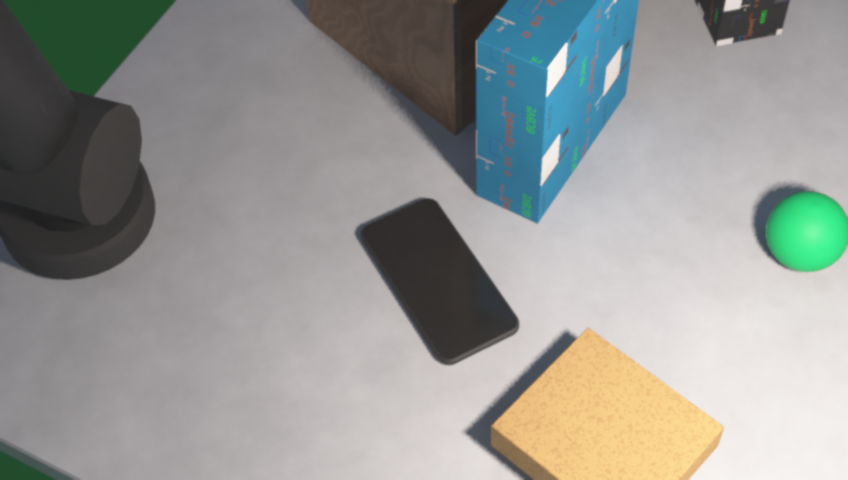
Distance from point 49,89 to the phone near 439,281?
=> Approx. 34.7 cm.
Let me know the depth of the ball near 807,231.
=> Approx. 107.3 cm.
How far from the box near 604,421 is the ball near 807,231?
=> Approx. 23.0 cm.
What's the camera's distance to the box near 604,421?
=> Approx. 101.2 cm.
Quick check: how far is point 782,82 from point 501,93?
=> Approx. 33.3 cm.
